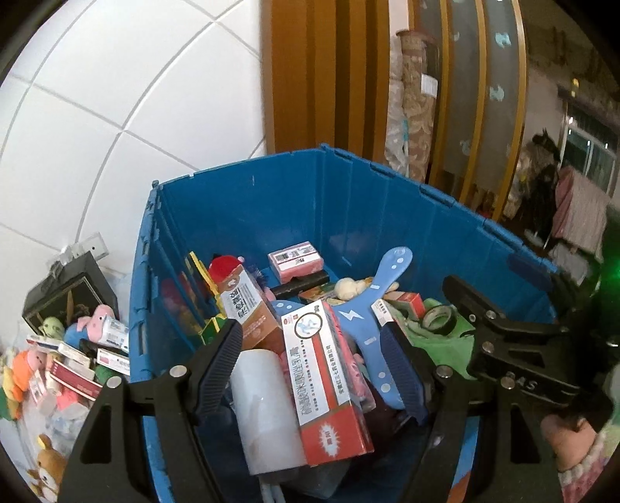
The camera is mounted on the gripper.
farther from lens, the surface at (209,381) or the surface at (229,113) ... the surface at (229,113)
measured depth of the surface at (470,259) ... 28.0 centimetres
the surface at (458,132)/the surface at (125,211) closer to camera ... the surface at (125,211)
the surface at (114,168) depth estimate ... 46.6 centimetres
